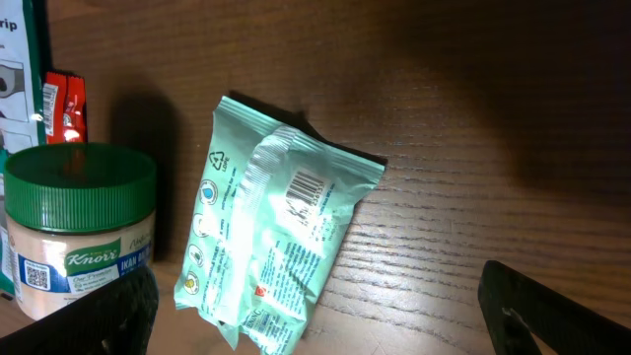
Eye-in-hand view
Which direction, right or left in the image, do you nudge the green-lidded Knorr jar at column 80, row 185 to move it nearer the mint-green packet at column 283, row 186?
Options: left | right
right
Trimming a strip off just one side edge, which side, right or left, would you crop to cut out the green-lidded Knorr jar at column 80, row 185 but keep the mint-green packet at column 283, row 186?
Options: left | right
left
